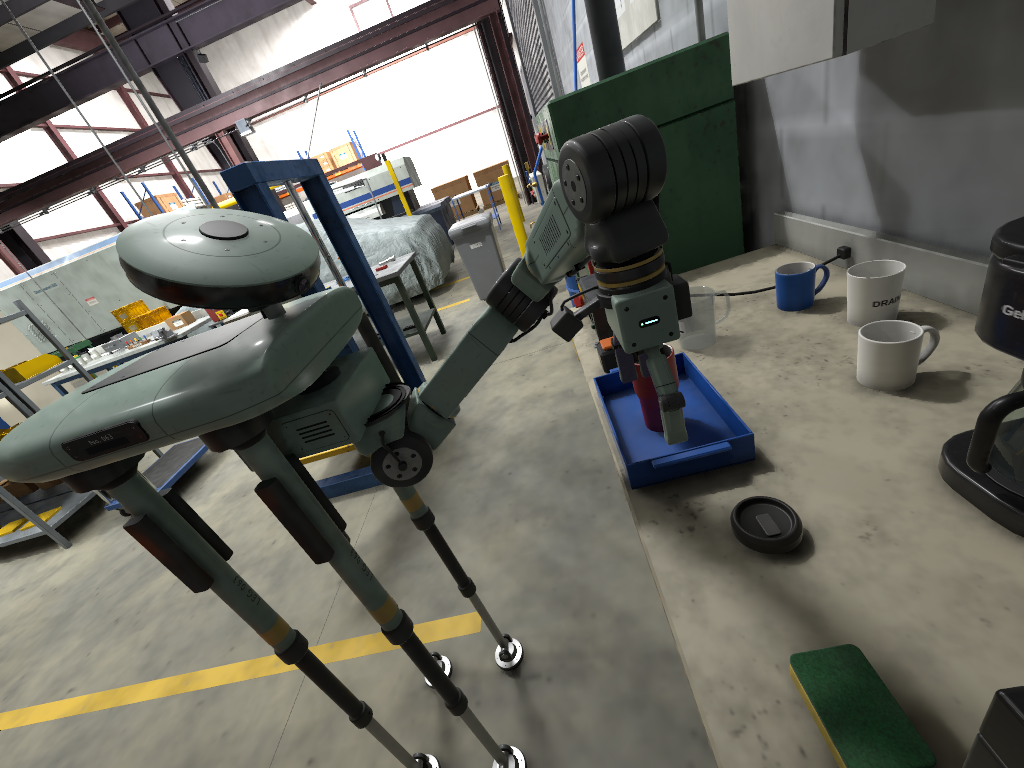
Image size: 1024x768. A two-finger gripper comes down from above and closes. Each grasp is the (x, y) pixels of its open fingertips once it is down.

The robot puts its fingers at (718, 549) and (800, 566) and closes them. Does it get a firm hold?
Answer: No

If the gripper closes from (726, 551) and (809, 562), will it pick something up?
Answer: No

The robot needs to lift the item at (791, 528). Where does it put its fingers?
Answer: [[727, 527], [806, 535]]

